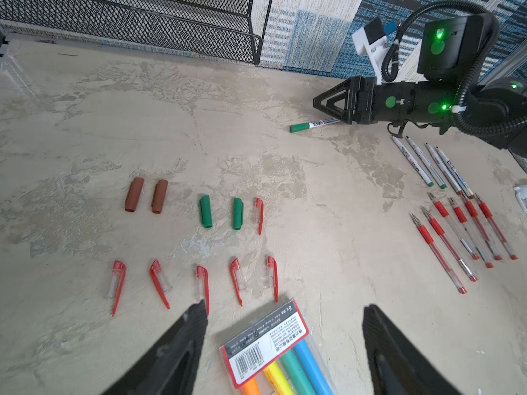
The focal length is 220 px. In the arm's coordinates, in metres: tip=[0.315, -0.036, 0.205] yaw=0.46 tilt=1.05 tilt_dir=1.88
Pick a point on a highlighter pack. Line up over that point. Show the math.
Highlighter pack: pixel (267, 346)
Spot straight below the gripper: (239, 333)
Gap right in the image ≈ 0.031 m
Gap up in the image ≈ -0.011 m
Image right, in the arm's axes = (cos(yaw), sin(yaw)) = (cos(0.46), sin(0.46)) = (0.896, 0.444)
Image up, in the arm's axes = (-sin(yaw), cos(yaw)) = (-0.444, 0.896)
Move = gap right × image right + gap up × image up = 0.031 × (0.896, 0.444) + (-0.011) × (-0.444, 0.896) = (0.033, 0.004) m
Target = tip + move = (0.315, -0.036) + (0.033, 0.004) = (0.348, -0.032) m
Length of the move = √(0.033² + 0.004²) = 0.033 m
Lined up to begin with (within 0.02 m)? 0.033 ≥ 0.02, so no
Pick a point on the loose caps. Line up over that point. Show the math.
Loose caps: pixel (205, 212)
Spot straight below the gripper: (239, 333)
Gap right in the image ≈ -0.056 m
Gap up in the image ≈ 0.129 m
Image right, in the arm's axes = (cos(yaw), sin(yaw)) = (cos(0.46), sin(0.46)) = (0.896, 0.444)
Image up, in the arm's axes = (-sin(yaw), cos(yaw)) = (-0.444, 0.896)
Move = gap right × image right + gap up × image up = -0.056 × (0.896, 0.444) + 0.129 × (-0.444, 0.896) = (-0.107, 0.091) m
Target = tip + move = (0.315, -0.036) + (-0.107, 0.091) = (0.208, 0.055) m
Length of the move = √((-0.107)² + 0.091²) = 0.140 m
Lined up to begin with (within 0.02 m)? 0.140 ≥ 0.02, so no
